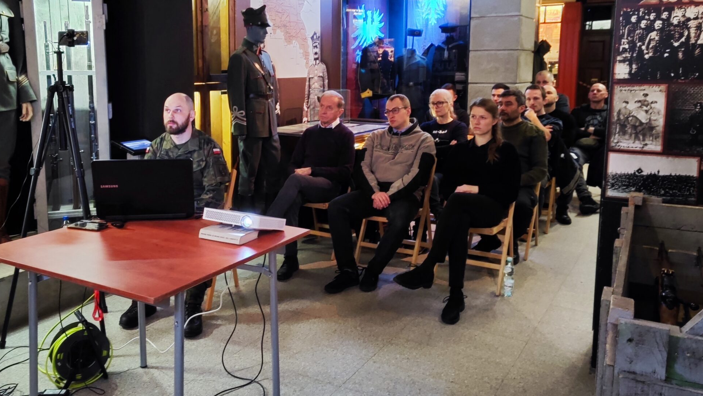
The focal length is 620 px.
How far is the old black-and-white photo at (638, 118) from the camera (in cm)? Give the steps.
Edges: (638, 84), (638, 150)
Physical size ~ 28.4 cm
Size in the image = 150 - 84 = 66 px
Depth = focal length * physical size / size in the image = 620 * 28.4 / 66 = 266.8 cm
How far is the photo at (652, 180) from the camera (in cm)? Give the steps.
Edges: (606, 174), (697, 181)
Physical size ~ 40.1 cm
Size in the image = sqrt((697 - 606)**2 + (181 - 174)**2) = 91 px
Depth = focal length * physical size / size in the image = 620 * 40.1 / 91 = 273.2 cm
